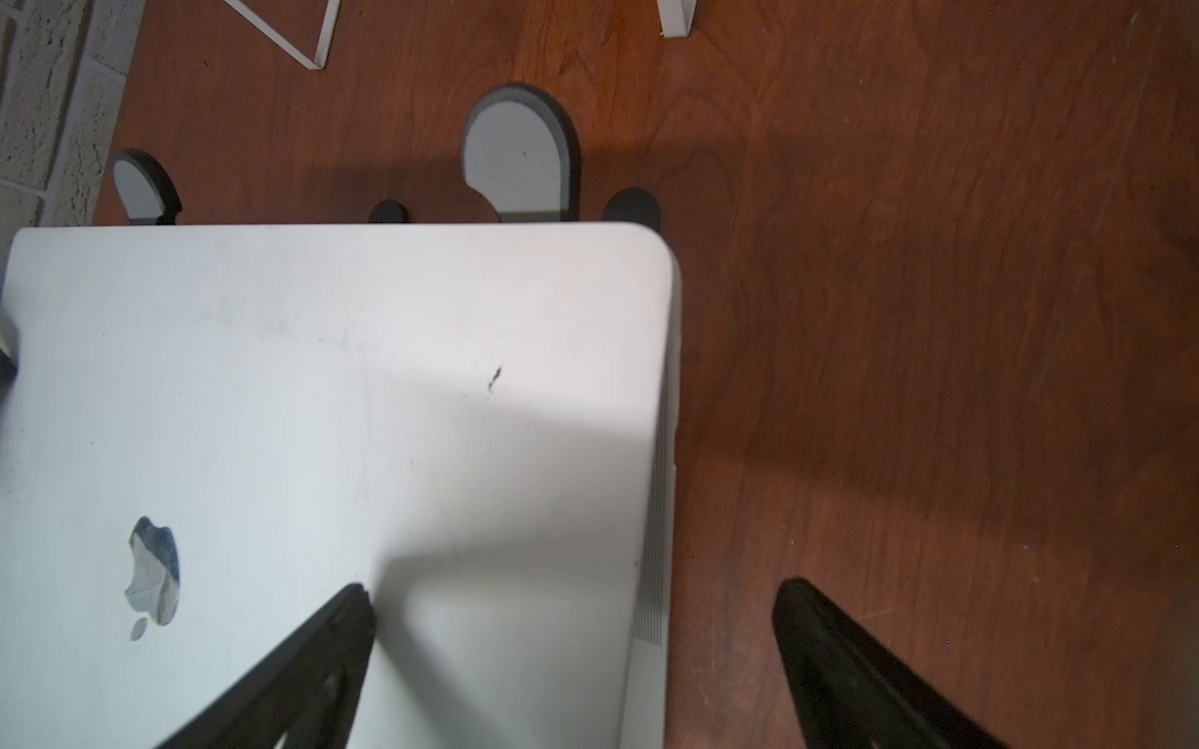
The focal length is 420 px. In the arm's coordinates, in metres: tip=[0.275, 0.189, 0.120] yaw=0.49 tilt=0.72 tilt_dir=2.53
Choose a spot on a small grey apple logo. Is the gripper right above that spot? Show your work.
Small grey apple logo: pixel (152, 594)
Where the gripper would land: (670, 524)
Offset right in the picture ~ -0.137 m
Offset up in the picture ~ -0.010 m
Picture right, in the arm's axes = (cos(yaw), sin(yaw)) = (cos(0.49), sin(0.49)) = (0.882, 0.471)
Picture up, in the arm's axes = (-sin(yaw), cos(yaw)) = (-0.471, 0.882)
Move = offset right * picture right + offset up * picture up = -0.137 * (0.882, 0.471) + (-0.010) * (-0.471, 0.882) = (-0.116, -0.073) m
New position = tip + move = (0.275, 0.189) + (-0.116, -0.073) = (0.159, 0.116) m
Length of the move = sqrt((-0.116)**2 + (-0.073)**2) = 0.137 m
Lined up (within 0.02 m)? 0.137 >= 0.02, so no
